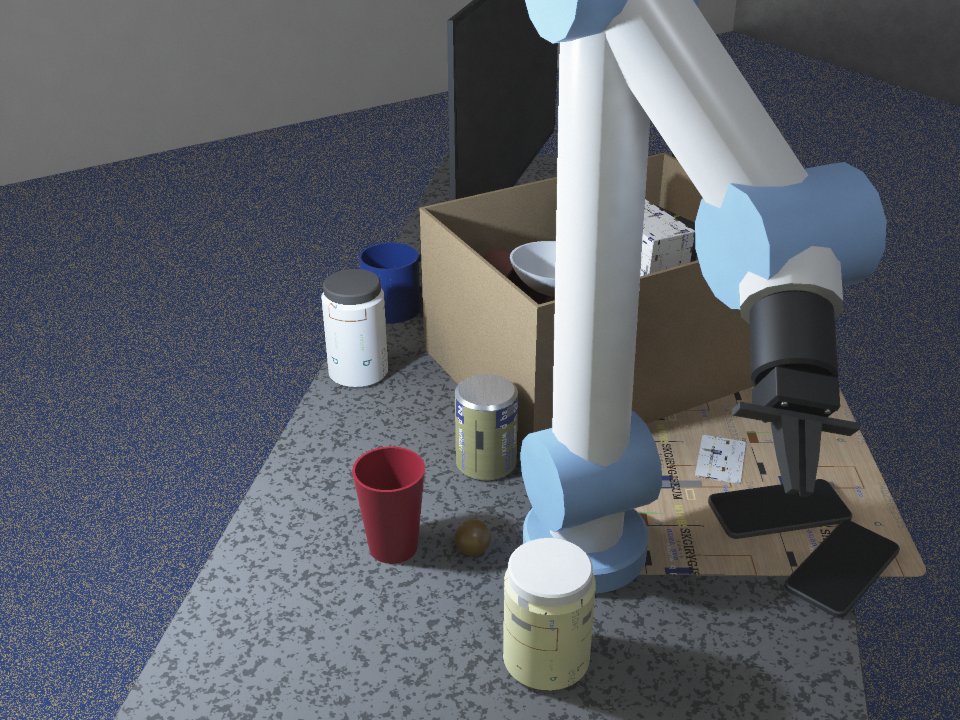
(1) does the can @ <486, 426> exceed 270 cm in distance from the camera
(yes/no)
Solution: No.
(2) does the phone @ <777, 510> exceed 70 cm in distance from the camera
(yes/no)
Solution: Yes.
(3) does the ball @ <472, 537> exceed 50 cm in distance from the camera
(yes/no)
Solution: Yes.
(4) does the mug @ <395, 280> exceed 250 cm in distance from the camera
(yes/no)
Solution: No.
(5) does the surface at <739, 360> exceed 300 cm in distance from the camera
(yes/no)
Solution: No.
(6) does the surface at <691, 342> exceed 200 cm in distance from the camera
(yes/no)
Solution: No.
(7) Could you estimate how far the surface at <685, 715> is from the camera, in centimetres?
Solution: 99.1
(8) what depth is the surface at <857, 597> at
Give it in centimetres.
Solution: 110.6
